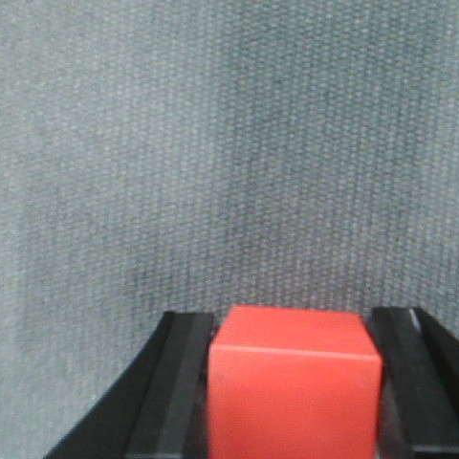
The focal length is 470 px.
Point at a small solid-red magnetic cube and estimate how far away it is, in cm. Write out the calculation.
Pixel: (294, 373)
Endpoints: (207, 382), (380, 382)
Apparent size = 380 − 207 = 173 px
Physical size ≈ 3.3 cm
Depth = focal length × physical size ÷ apparent size = 470 × 3.3 ÷ 173 = 9.0 cm
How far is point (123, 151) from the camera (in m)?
0.133
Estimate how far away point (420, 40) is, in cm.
12.7
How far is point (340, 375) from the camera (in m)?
0.091
